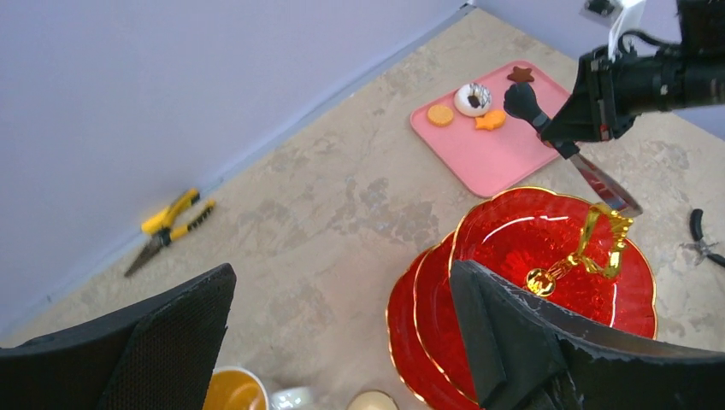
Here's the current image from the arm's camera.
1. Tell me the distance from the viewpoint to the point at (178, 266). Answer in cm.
Approximately 54.4 cm.
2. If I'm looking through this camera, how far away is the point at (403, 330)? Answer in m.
It's about 0.471 m away.
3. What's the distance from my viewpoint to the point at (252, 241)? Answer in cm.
Roughly 56.4 cm from the viewpoint.
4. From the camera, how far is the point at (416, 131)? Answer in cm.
66.6 cm.
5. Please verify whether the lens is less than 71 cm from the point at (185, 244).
yep
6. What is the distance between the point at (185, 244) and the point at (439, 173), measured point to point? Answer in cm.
Approximately 42.4 cm.
